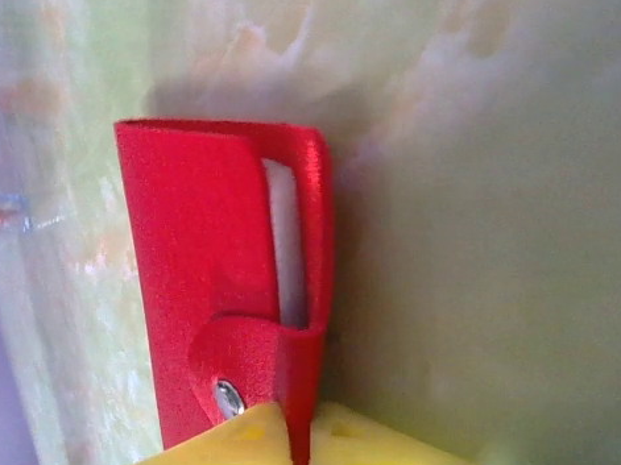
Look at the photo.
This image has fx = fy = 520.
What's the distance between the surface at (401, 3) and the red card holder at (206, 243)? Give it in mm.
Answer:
61 mm.
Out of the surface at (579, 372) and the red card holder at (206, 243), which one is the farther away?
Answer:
The red card holder at (206, 243).
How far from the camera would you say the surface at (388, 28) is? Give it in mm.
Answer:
71 mm.
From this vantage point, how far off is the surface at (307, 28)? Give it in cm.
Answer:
8 cm.
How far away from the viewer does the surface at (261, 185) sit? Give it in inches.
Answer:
3 in.
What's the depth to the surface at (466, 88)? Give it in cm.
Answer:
6 cm.
